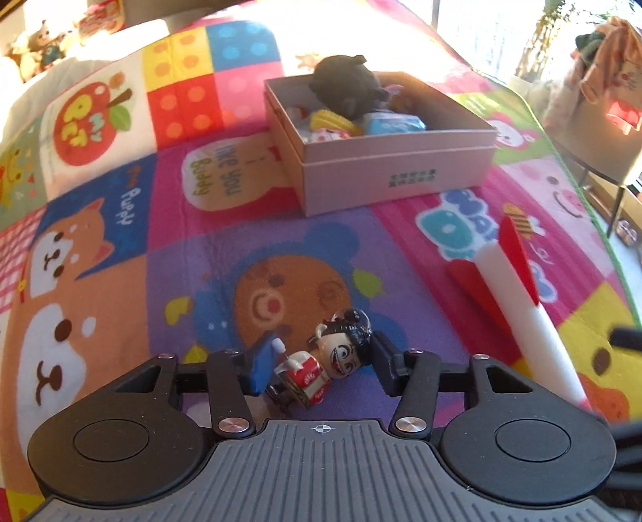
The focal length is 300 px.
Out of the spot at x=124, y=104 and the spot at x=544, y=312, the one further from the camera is the spot at x=124, y=104.
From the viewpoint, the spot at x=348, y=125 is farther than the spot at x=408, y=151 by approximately 67 millimeters.
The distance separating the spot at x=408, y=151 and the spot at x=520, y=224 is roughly 140 millimeters.
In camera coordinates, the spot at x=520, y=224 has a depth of 250 millimeters.
